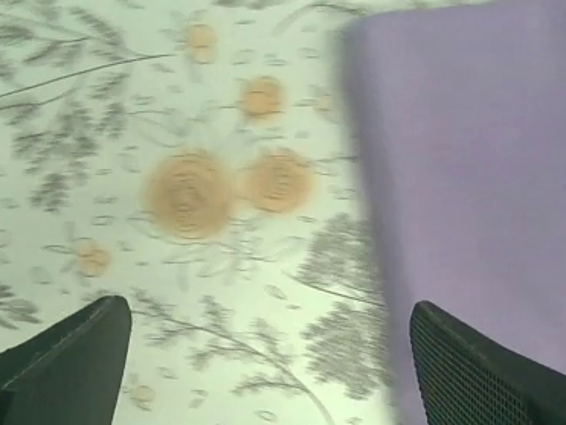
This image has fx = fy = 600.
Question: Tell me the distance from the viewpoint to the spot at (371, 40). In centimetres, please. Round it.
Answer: It's roughly 28 cm from the lens.

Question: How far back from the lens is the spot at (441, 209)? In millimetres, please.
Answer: Roughly 293 mm.

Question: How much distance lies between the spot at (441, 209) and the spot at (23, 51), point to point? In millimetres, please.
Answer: They're about 203 mm apart.

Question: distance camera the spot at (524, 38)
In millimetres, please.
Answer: 299 mm from the camera.

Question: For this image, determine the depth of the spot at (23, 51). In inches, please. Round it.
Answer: It's about 10 in away.

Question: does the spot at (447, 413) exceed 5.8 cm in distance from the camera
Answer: yes

